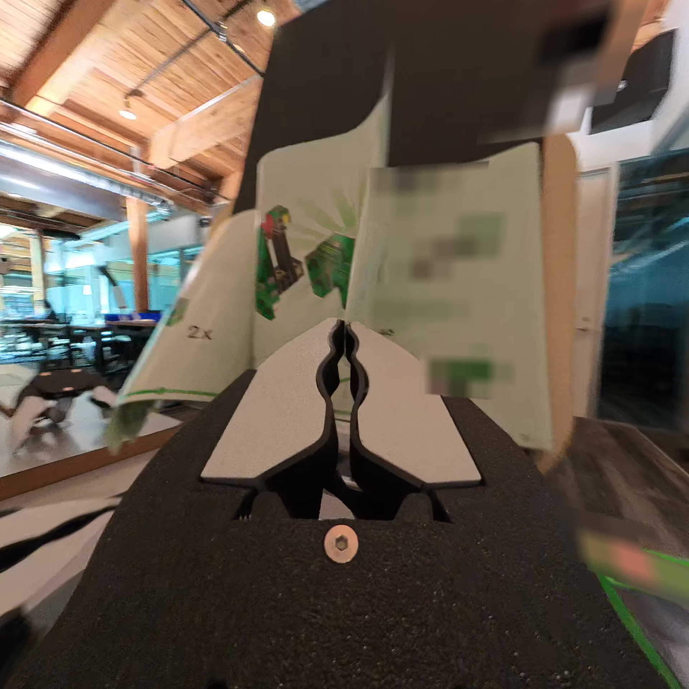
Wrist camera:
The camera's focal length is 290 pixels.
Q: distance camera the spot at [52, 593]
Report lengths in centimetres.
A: around 11.6 centimetres
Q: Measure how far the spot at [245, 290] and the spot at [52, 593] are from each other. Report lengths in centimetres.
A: around 18.1 centimetres
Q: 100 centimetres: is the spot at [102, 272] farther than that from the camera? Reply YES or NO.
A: YES
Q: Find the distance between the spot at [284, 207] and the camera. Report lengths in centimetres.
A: around 24.3 centimetres
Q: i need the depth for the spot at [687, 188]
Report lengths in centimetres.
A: around 261.4 centimetres
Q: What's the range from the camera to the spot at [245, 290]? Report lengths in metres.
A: around 0.222 metres
